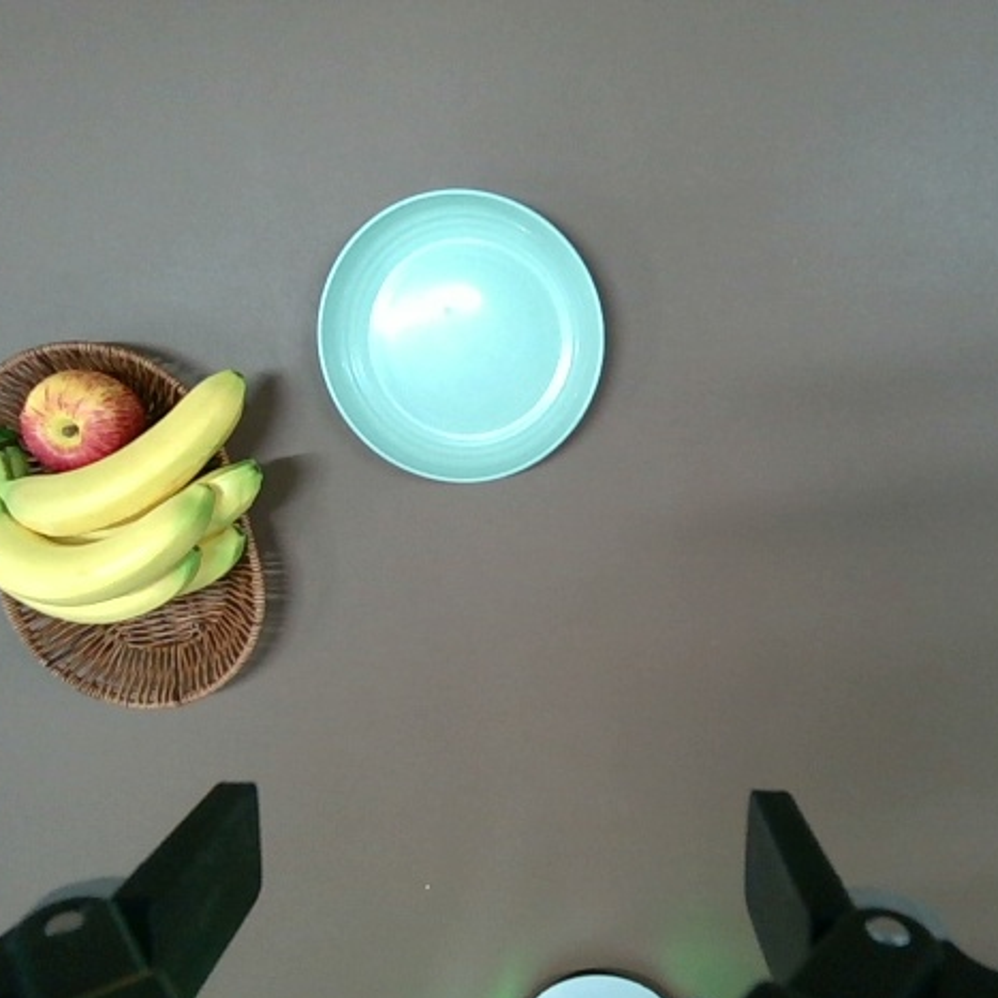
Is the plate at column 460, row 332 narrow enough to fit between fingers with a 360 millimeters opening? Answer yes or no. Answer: Yes.
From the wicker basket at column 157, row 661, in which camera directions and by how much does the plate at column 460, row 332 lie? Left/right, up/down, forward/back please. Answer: Right by 245 millimeters, up by 244 millimeters, back by 59 millimeters.
